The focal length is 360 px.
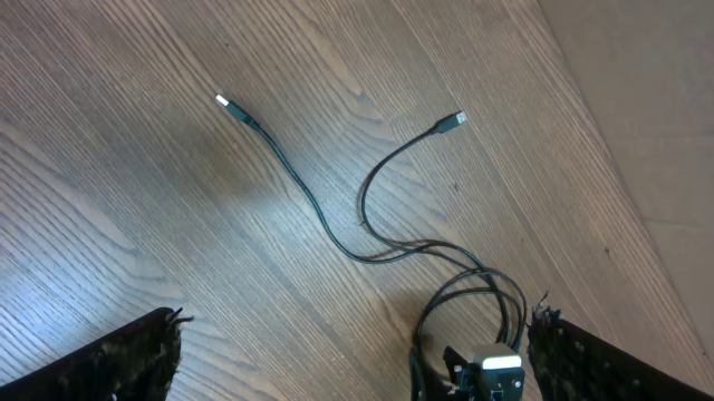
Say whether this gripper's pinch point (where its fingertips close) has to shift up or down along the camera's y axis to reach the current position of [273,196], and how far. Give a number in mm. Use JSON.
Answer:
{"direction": "up", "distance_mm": 39}

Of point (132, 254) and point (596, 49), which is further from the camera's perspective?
point (596, 49)

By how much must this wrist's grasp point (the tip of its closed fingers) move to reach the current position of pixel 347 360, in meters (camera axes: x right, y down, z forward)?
(-0.012, 0.158, 0.341)

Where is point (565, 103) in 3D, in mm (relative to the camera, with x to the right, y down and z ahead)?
(275, -131, 479)

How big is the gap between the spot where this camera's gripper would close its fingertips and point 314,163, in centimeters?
31.3

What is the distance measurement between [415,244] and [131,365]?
15.17 inches

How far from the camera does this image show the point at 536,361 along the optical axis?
9.3 centimetres

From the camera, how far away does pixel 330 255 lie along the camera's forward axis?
41.4 cm

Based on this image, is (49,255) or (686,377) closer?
(49,255)

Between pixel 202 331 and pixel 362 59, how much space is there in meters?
0.340

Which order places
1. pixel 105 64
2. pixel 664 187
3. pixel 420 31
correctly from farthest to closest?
pixel 664 187, pixel 420 31, pixel 105 64

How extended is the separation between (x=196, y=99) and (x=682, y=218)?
62.9 centimetres

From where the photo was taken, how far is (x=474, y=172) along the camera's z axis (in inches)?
17.83

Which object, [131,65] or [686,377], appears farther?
[686,377]

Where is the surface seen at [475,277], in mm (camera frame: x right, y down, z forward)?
(153, 100, 473)

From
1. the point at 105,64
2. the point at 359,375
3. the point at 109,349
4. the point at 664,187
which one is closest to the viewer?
the point at 109,349

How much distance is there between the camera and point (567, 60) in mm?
473

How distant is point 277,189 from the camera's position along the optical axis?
388 millimetres

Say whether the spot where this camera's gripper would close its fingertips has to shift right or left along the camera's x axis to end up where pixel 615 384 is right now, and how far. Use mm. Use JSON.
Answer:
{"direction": "right", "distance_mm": 48}

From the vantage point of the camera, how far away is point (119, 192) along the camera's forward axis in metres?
0.347

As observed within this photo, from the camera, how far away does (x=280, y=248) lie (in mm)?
397

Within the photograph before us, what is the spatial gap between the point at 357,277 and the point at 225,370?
0.579 feet

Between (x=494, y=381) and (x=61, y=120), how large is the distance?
0.456 meters

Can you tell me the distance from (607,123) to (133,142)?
57.3cm

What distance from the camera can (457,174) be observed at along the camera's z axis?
447mm

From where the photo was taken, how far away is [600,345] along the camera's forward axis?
0.073 m

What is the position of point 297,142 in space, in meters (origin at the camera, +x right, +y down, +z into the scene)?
(-0.065, -0.063, 0.388)
